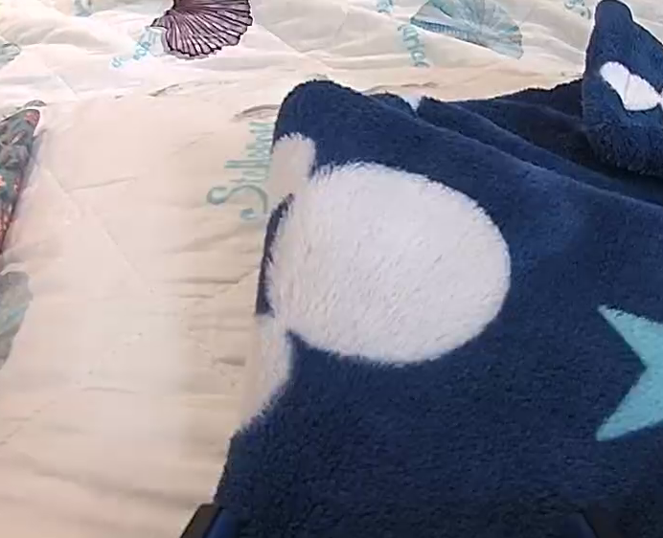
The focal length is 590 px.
- point-to-point distance the point at (116, 208)–the point at (227, 338) (centimetres): 10.6
- the point at (357, 315) distance from viewpoint (centimetres): 13.2
- 3D dist the point at (357, 315) to the point at (617, 482) (centimetres): 6.6
